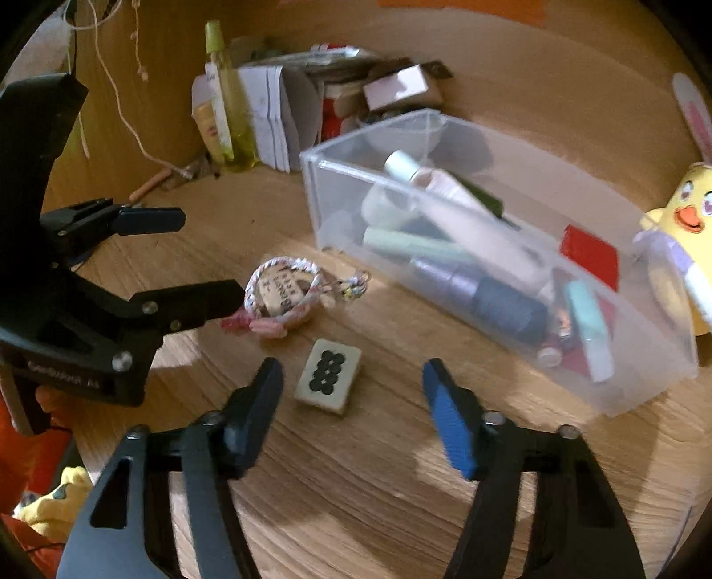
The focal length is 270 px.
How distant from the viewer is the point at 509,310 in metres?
0.12

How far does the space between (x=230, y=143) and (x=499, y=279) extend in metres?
0.34

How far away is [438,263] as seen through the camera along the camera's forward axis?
141 mm

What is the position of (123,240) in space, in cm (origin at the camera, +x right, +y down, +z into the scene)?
(-28.5, -6.9, 25.2)

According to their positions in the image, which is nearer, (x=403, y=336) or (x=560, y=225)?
(x=403, y=336)

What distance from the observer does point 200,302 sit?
3.98 inches

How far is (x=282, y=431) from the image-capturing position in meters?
0.12

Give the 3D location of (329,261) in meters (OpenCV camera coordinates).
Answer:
(-0.016, -0.025, 0.199)

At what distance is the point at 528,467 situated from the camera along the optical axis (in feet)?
0.19

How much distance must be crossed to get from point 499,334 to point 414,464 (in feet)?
0.28

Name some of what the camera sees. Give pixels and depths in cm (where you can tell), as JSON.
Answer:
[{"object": "clear plastic box", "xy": [321, 201]}, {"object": "white mahjong tile", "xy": [328, 377], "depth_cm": 12.5}, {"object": "braided pink-and-white bracelet", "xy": [285, 292]}]

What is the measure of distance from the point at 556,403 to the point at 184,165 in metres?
0.55

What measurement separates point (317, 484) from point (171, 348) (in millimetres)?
128

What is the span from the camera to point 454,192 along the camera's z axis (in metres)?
0.16

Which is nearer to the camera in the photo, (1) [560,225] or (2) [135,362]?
(2) [135,362]

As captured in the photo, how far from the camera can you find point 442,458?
0.11 m

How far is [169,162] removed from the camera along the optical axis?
13.47 inches

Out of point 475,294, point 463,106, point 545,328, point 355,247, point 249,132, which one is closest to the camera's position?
point 545,328
